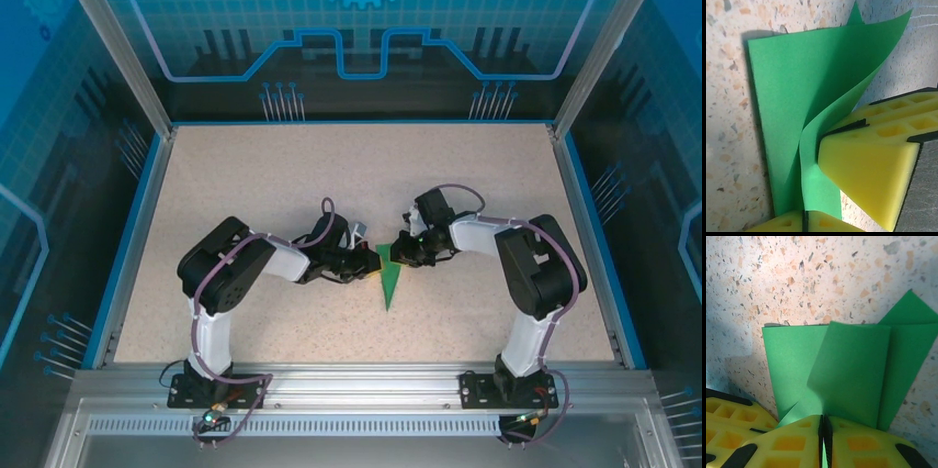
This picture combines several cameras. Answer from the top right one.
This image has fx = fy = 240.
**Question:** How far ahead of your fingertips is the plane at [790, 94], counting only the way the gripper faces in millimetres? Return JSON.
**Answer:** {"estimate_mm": 8}

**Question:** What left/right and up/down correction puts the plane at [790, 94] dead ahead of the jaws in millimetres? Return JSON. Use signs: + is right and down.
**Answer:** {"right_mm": -5, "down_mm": -50}

